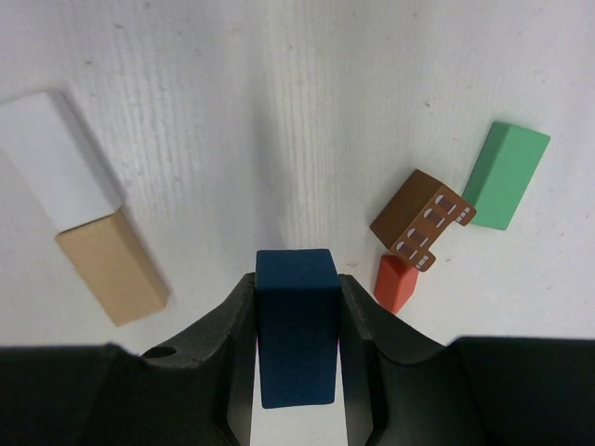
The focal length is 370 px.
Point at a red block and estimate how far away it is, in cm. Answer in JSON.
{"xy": [398, 282], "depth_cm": 20.9}
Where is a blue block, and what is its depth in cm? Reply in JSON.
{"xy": [297, 338], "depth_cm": 13.0}
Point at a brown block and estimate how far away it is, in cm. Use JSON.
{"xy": [422, 218], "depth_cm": 18.6}
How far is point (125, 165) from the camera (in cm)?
17.7
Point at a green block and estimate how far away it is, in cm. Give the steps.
Location: (506, 175)
Endpoints: (481, 225), (523, 126)
Apparent size = sqrt((523 - 481)^2 + (225 - 126)^2) = 108 px
Actual size ≈ 5.7 cm
Depth = focal length * actual size / apparent size = 370 * 5.7 / 108 = 19.5 cm
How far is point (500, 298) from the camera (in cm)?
25.5
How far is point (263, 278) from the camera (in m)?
0.13
